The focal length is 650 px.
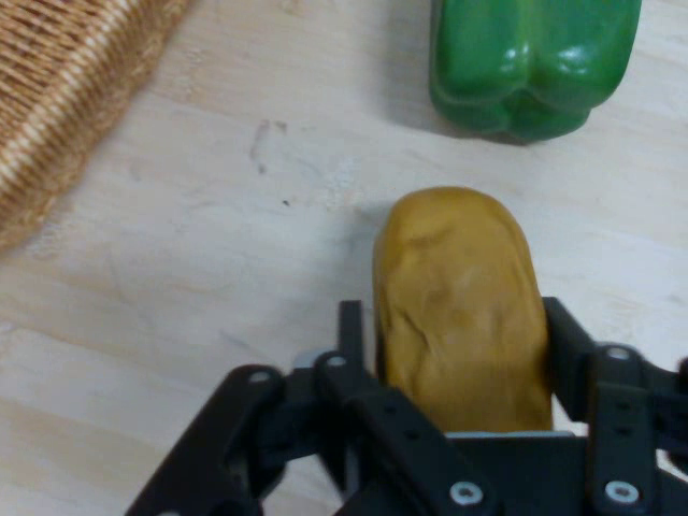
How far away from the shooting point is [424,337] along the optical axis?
0.554 feet

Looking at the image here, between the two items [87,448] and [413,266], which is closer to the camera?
[413,266]

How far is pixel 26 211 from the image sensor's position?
0.214m

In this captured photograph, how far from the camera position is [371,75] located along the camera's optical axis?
0.830 feet

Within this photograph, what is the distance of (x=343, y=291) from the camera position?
23.5cm

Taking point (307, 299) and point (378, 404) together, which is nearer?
point (378, 404)

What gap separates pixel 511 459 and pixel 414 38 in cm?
18.9

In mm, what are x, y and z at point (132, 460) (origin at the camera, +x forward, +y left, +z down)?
(223, 72, 69)

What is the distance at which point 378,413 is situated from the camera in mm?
115

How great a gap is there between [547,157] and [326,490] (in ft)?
0.480

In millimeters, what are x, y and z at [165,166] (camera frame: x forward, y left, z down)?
(244, 67, -34)

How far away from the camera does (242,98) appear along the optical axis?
0.251 metres

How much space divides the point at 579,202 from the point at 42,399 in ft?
0.670

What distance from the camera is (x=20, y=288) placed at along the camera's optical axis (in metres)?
0.234

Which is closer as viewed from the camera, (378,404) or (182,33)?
(378,404)

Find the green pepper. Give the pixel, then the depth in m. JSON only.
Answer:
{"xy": [532, 65], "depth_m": 0.201}

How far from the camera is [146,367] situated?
0.229 metres

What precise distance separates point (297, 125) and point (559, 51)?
0.320 feet
